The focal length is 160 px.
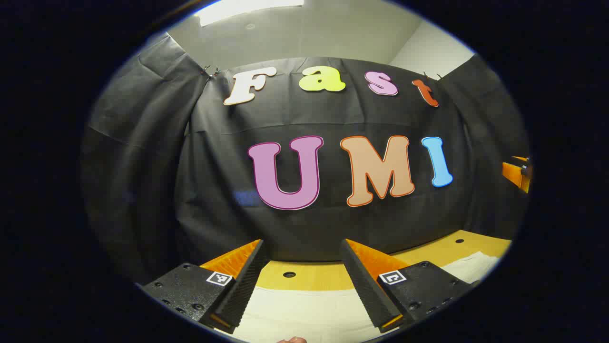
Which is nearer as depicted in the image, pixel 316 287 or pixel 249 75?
pixel 316 287

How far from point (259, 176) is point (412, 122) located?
0.787 metres

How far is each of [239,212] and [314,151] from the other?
41.9 centimetres

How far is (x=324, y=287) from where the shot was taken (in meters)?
0.402

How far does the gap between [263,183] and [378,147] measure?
0.497 metres

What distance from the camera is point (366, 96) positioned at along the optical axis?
595 mm

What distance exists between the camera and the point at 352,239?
21.66 inches

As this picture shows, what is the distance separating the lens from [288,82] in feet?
1.969

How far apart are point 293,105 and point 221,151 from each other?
0.388m

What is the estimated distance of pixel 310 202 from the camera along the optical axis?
1.843 ft

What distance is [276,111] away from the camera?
0.593 metres

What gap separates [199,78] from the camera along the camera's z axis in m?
0.570

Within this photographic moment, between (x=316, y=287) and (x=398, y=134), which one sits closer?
(x=316, y=287)

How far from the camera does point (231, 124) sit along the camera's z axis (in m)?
0.592

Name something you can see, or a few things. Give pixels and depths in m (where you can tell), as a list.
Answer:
- trousers (304, 309)
- cloth (475, 264)
- yellow table (323, 278): 0.466 m

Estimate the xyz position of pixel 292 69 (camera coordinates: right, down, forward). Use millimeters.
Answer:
(-60, -615, 606)

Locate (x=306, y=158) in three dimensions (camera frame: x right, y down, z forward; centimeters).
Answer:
(0.8, -7.1, 56.6)
